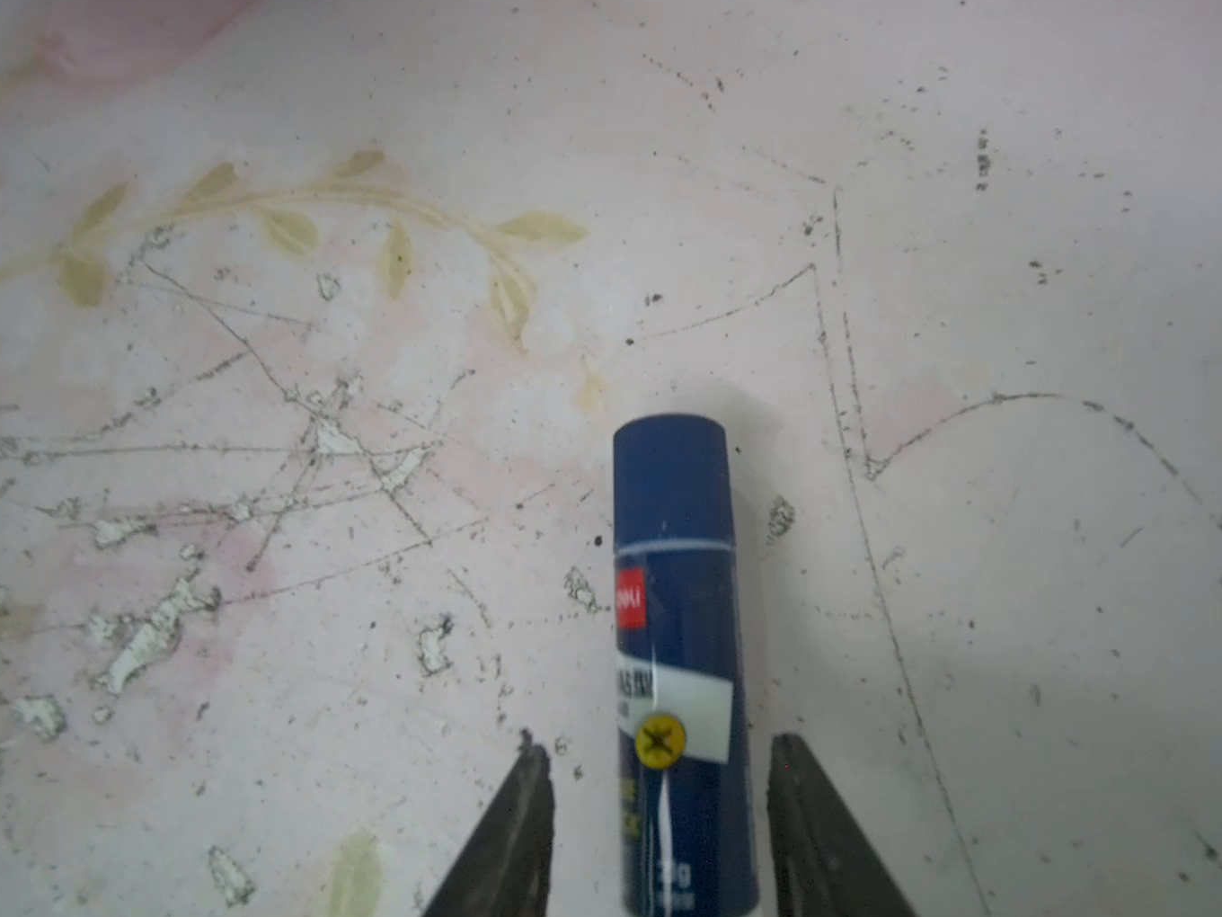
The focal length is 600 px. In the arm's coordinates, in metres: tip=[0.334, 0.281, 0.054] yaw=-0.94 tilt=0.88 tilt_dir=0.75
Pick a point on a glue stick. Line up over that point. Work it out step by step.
Glue stick: at (672, 647)
Going straight down, the gripper lands at: (668, 766)
Offset right in the picture: about 0.001 m
Offset up in the picture: about 0.018 m
Picture right, in the arm's axes = (cos(yaw), sin(yaw)) = (cos(-0.94), sin(-0.94)) = (0.590, -0.808)
Picture up, in the arm's axes = (-sin(yaw), cos(yaw)) = (0.808, 0.590)
Move = offset right * picture right + offset up * picture up = 0.001 * (0.590, -0.808) + 0.018 * (0.808, 0.590) = (0.015, 0.010) m
Target = tip + move = (0.334, 0.281) + (0.015, 0.010) = (0.349, 0.291) m
Distance to move = sqrt(0.015^2 + 0.010^2) = 0.018 m
Lined up already (within 0.02 m)? 0.018 < 0.02, so yes
